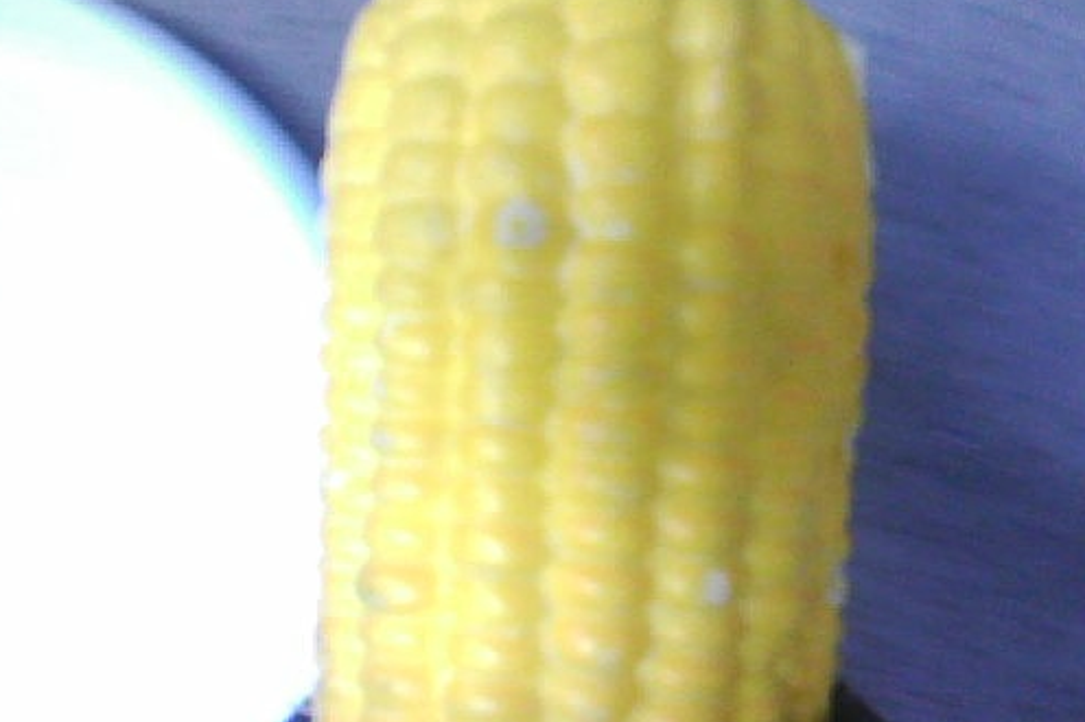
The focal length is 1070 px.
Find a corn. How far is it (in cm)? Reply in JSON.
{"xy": [598, 160], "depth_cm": 7.6}
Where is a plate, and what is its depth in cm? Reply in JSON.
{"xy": [92, 292], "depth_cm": 21.9}
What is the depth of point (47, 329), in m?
0.220
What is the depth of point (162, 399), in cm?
21.9
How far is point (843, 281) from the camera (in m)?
0.083
